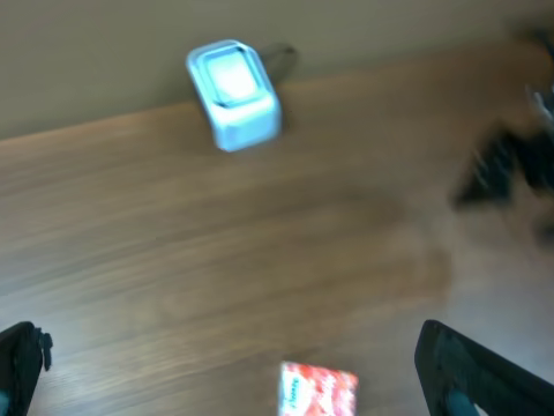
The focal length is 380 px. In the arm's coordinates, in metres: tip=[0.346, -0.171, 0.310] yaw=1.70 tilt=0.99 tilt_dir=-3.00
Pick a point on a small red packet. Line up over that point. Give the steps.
Small red packet: pixel (317, 388)
Going straight down, the gripper lands at: (234, 407)
Error right in the image ≈ 0.080 m
Error up in the image ≈ 0.015 m
Image right, in the arm's axes = (cos(yaw), sin(yaw)) = (cos(1.70), sin(1.70)) = (-0.129, 0.992)
Image up, in the arm's axes = (-sin(yaw), cos(yaw)) = (-0.992, -0.129)
Move = error right * image right + error up * image up = 0.080 * (-0.129, 0.992) + 0.015 * (-0.992, -0.129) = (-0.025, 0.077) m
Goal = tip + move = (0.346, -0.171) + (-0.025, 0.077) = (0.321, -0.094) m
Length of the move = sqrt((-0.025)^2 + 0.077^2) = 0.081 m
Already lined up (within 0.02 m)? 0.081 >= 0.02, so no
